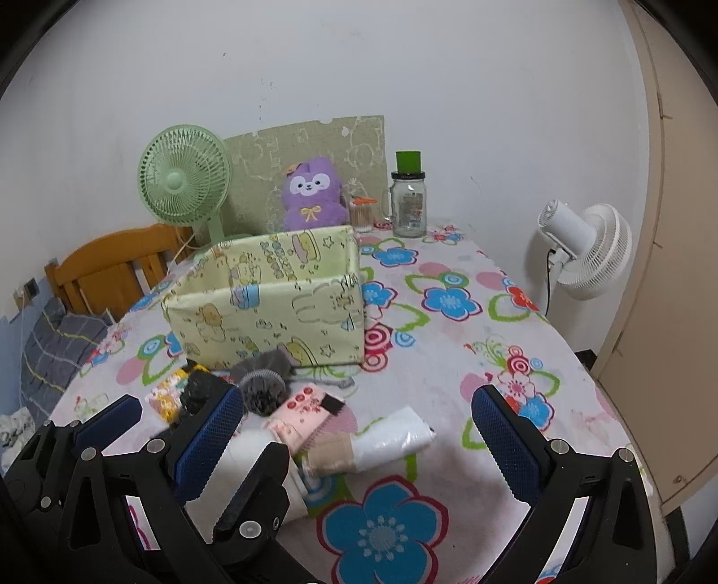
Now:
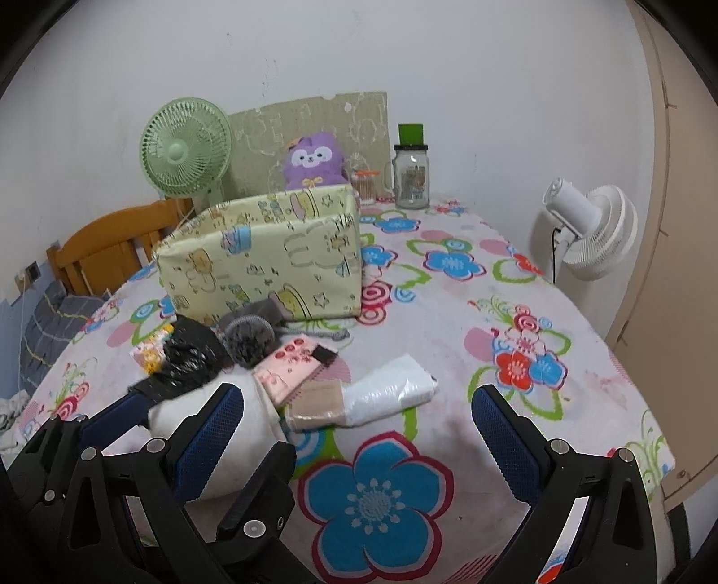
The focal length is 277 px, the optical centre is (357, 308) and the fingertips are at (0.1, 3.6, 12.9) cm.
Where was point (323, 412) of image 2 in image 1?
[335, 462]
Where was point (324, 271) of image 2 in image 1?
[330, 326]
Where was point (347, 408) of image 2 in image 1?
[356, 458]
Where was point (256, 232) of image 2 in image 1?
[264, 291]
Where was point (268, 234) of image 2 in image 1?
[276, 294]
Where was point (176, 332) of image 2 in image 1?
[191, 384]
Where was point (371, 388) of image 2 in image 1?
[376, 440]
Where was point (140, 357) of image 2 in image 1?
[155, 403]
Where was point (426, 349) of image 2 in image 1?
[425, 396]
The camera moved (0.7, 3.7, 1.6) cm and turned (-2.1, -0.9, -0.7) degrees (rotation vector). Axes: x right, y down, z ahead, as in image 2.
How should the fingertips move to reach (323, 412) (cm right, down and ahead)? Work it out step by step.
Match in image 1: (335, 462)
Lens distortion: too large to triangulate
Estimated depth: about 15.4 cm
Right of the camera: about -2.0 cm
Down from the camera: about 6.1 cm
From the fingertips = (right, down, depth) - fingertips = (-2.0, 6.1, 15.4) - (0.1, 3.6, 12.9) = (-2.1, 2.5, 2.5) cm
Would the fingertips close on that exact spot? no
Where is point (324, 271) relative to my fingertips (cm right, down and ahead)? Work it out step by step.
Match in image 1: (330, 326)
Lens distortion: small
With the camera's turn undone = (330, 326) rotated by (2.1, 0.9, 0.7) degrees = (334, 316)
Shift in y = 316 - 271 = 45 px
Pixels from centre = 316 - 308 = 8 px
Depth = (focal length * move down - pixels from centre * move ahead) / shift = (277 * 3.7 - 8 * 1.6) / 45 = (1024.9 - 12.8) / 45 = 1012.1 / 45 = 22.5 cm
Right of the camera = (x - centre x) * depth / focal length = (324 - 357) * 22.5 / 277 = -2.7 cm
Down from the camera = (y - centre y) * depth / focal length = (271 - 308) * 22.5 / 277 = -3.0 cm
From the fingertips = (right, down, depth) - fingertips = (-2.7, -3.0, 22.5) - (0.1, 3.6, 12.9) = (-2.8, -6.6, 9.6) cm
Would the fingertips close on that exact spot? no
